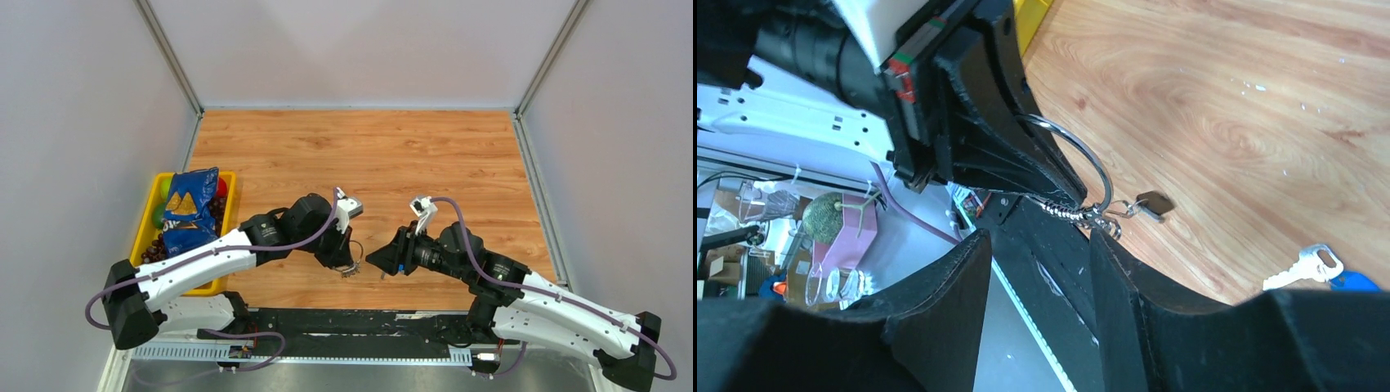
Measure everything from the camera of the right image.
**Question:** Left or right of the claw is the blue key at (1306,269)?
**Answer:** right

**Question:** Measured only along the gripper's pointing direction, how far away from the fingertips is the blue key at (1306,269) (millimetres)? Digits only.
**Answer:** 38

